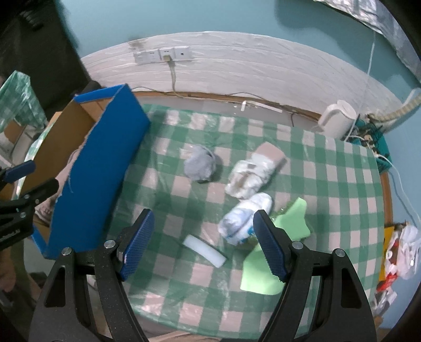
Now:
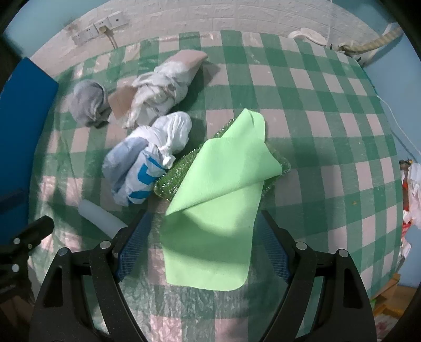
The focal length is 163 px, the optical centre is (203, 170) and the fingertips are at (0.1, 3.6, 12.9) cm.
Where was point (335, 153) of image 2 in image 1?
[340, 224]
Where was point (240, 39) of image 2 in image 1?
[302, 137]
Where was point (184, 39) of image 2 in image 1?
[266, 128]
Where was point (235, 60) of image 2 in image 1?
[296, 156]
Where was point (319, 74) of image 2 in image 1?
[343, 169]
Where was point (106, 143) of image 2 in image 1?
[207, 197]
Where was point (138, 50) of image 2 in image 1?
[231, 125]
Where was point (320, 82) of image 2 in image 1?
[342, 175]
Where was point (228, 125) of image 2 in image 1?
[288, 206]
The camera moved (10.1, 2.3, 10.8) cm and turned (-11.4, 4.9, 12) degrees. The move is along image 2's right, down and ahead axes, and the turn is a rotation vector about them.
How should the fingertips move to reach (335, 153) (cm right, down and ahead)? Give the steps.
Match in image 1: (340, 224)
Lens distortion: too large to triangulate
Depth ≈ 14.0 cm
Right of the camera ≈ 15.1 cm
Down from the camera ≈ -1.9 cm
From the fingertips = (right, down, depth) − fingertips = (15.1, -1.9, 14.0) − (0.1, 3.6, 12.9) = (15.0, -5.5, 1.1) cm
If I closed now, would that point be between the fingertips? no
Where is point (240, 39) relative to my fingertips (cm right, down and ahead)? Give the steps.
Match in image 1: (302, 137)
Lens distortion: too large to triangulate
Depth ≈ 16.8 cm
Right of the camera ≈ 5.2 cm
Down from the camera ≈ -18.2 cm
From the fingertips = (right, down, depth) − fingertips = (5.2, -18.2, 16.8) − (0.1, 3.6, 12.9) = (5.1, -21.8, 3.9) cm
If I closed now, would that point be between the fingertips? no
